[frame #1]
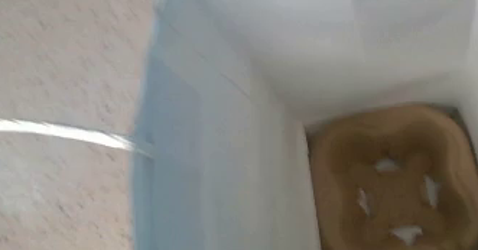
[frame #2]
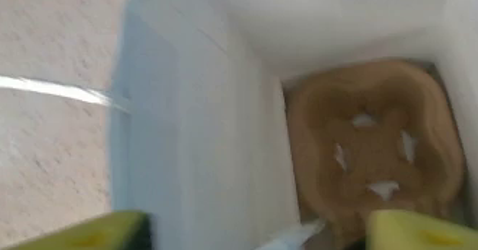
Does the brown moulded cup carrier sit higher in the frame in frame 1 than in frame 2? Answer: no
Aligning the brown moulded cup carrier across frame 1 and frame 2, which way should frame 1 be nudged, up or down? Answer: up
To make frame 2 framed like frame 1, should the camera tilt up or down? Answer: up
